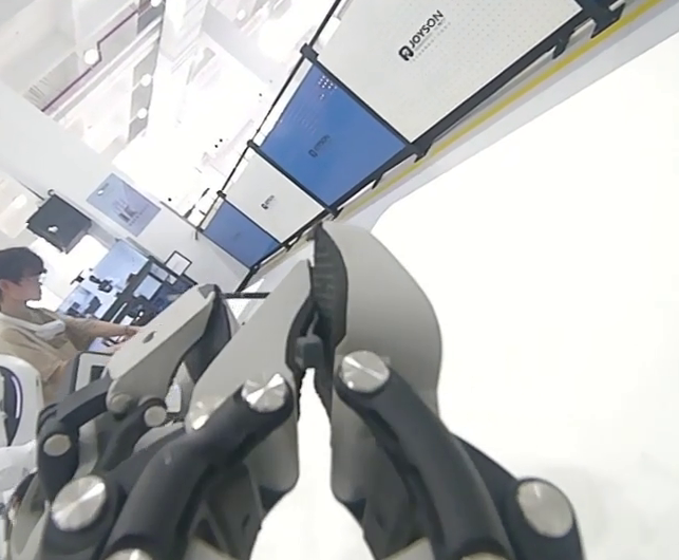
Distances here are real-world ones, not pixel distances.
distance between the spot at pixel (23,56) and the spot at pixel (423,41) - 4.52 m
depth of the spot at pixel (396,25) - 2.66 m
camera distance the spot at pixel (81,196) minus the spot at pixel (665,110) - 4.12 m
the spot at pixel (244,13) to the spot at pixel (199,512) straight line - 6.89 m
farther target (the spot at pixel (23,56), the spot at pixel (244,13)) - the spot at pixel (244,13)
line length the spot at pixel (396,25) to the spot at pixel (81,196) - 3.39 m
